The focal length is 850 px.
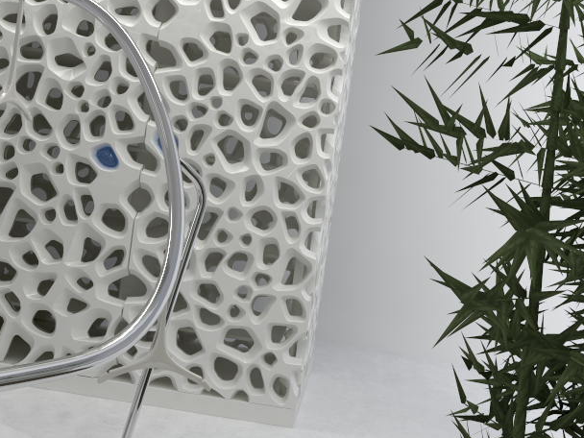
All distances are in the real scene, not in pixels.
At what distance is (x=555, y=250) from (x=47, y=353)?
4.08m

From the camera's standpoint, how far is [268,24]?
561cm

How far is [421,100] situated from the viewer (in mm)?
6647

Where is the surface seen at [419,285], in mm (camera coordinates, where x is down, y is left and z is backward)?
(528, -1009, -6740)

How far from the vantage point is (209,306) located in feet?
15.1

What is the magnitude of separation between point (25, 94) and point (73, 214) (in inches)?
34.6

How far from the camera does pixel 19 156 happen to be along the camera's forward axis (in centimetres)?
465

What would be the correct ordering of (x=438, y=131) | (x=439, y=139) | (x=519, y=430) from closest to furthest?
(x=438, y=131)
(x=519, y=430)
(x=439, y=139)

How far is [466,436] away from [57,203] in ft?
10.8

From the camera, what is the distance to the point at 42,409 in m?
4.37

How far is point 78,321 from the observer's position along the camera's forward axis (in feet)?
15.3

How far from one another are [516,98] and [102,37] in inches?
134

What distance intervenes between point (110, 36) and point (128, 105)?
134 cm

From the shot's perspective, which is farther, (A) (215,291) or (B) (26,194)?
(A) (215,291)

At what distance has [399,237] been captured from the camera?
6.73 metres

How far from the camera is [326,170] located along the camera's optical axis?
14.9 ft

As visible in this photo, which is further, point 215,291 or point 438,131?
point 215,291

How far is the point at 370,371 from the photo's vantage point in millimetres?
6082

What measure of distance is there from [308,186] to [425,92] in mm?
2443

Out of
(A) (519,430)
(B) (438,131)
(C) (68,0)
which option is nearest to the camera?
(B) (438,131)

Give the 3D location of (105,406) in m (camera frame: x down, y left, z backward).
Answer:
(0.99, 0.98, -4.54)

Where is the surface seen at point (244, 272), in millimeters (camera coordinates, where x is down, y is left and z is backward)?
(286, 255, -4601)

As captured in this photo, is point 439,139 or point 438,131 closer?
point 438,131
